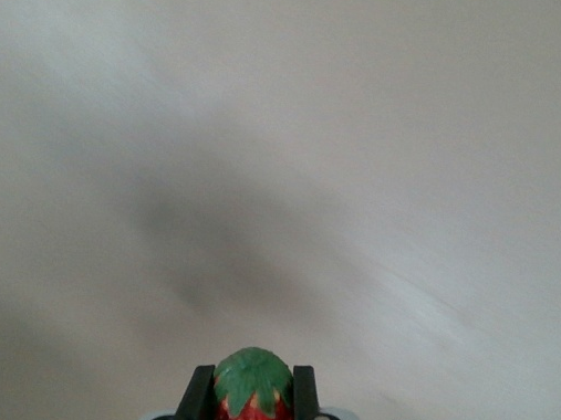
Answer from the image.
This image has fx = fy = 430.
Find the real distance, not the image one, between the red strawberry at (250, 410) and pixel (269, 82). About 20.1 cm.
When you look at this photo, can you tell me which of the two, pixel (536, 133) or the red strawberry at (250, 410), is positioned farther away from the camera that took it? Pixel (536, 133).
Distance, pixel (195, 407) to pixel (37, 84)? About 25.3 cm.
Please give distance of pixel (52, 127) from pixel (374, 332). About 24.5 cm.
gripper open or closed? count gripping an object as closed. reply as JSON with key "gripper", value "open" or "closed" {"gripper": "closed"}
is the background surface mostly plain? Yes, plain and greyish
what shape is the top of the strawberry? It's rounded, like a dome.
